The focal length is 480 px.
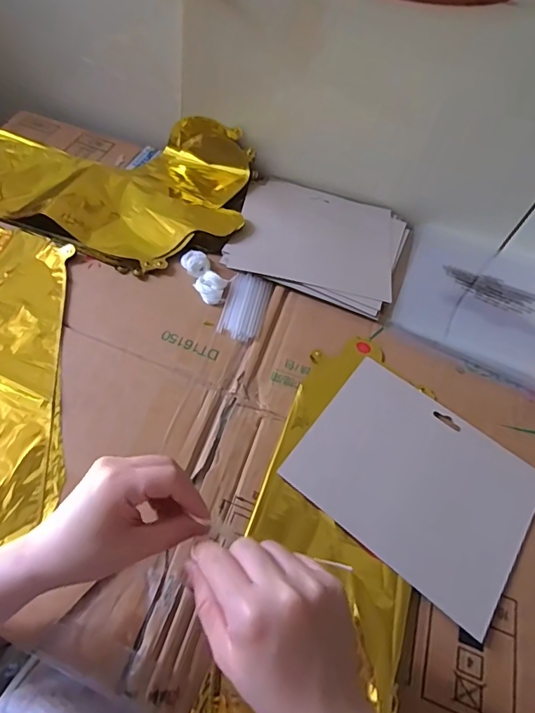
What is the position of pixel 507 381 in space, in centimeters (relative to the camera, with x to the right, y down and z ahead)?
(25.1, 2.2, 54.8)

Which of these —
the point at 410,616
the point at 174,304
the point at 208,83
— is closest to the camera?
the point at 410,616

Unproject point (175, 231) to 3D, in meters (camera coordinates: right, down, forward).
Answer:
(-0.114, -0.155, 0.564)

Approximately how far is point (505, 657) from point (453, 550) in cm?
7.6

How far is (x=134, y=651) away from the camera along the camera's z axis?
370mm

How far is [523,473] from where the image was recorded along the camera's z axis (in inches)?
19.24

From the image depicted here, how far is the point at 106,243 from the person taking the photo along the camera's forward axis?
540 mm

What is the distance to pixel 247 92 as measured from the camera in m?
0.574

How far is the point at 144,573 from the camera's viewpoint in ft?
1.295

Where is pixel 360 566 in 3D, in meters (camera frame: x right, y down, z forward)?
(0.072, 0.167, 0.420)

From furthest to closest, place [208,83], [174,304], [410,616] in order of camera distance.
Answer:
[208,83] > [174,304] > [410,616]

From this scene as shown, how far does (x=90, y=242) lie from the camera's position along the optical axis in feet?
1.760

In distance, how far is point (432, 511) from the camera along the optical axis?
1.508ft

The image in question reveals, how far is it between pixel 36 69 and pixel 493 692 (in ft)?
3.832

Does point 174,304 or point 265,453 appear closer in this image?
point 265,453

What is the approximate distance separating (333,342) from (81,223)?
32.6 centimetres

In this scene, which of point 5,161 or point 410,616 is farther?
point 5,161

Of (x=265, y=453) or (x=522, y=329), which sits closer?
(x=265, y=453)

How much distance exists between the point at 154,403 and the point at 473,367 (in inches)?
13.53

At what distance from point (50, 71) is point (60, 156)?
47.1 cm

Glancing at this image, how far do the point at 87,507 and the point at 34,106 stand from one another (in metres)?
0.986

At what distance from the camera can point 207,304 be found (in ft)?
1.739

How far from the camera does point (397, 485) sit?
1.522 feet
